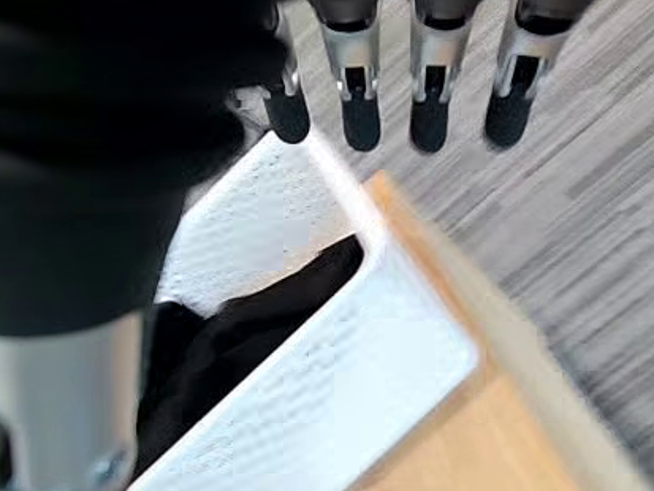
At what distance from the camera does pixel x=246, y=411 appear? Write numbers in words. Twenty-eight centimetres
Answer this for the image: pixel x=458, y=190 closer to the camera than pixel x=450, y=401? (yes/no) No
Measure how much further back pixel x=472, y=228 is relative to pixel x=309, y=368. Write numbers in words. Sixty-one centimetres
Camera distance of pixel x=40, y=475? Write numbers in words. Seven centimetres
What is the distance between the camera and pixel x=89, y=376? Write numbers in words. Seven centimetres
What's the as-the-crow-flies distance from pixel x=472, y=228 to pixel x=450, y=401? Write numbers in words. Sixty centimetres
